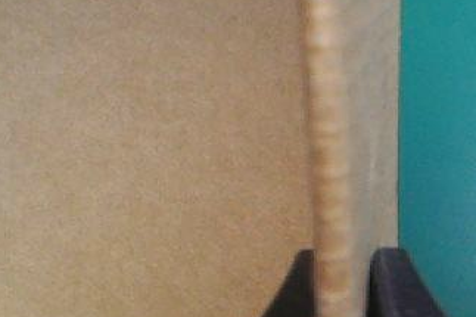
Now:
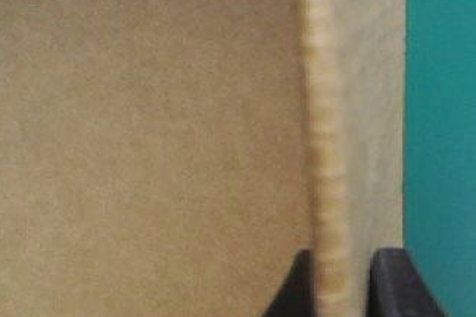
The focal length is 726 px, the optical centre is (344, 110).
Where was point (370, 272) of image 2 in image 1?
on the gripper
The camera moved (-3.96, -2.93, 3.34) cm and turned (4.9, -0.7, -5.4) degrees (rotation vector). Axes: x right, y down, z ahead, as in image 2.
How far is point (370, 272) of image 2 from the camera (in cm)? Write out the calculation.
Match in image 1: it moves with the camera, so can't triangulate
Estimated depth ~ 10.9 cm
